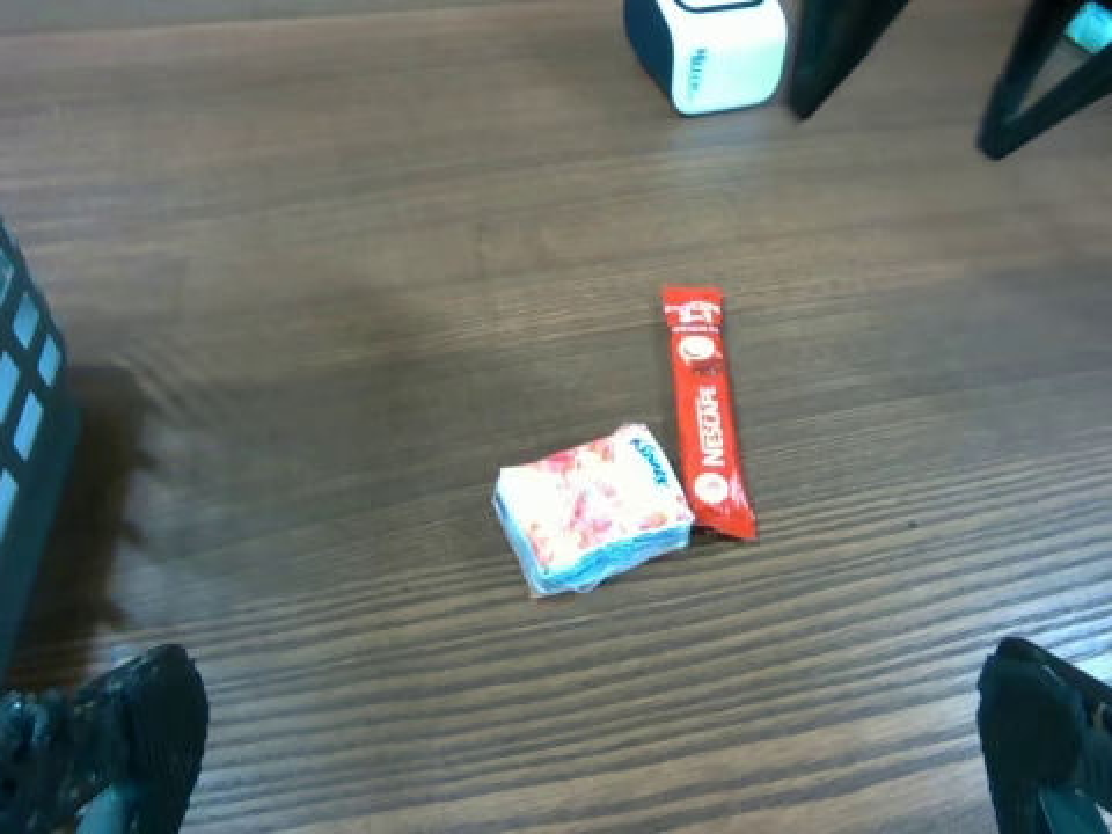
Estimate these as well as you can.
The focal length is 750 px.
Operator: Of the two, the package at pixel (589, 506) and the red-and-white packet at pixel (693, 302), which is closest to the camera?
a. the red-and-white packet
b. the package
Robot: b
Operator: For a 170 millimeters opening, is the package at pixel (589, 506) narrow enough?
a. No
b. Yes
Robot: b
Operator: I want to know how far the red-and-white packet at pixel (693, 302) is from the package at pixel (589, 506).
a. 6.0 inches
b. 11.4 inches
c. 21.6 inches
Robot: a
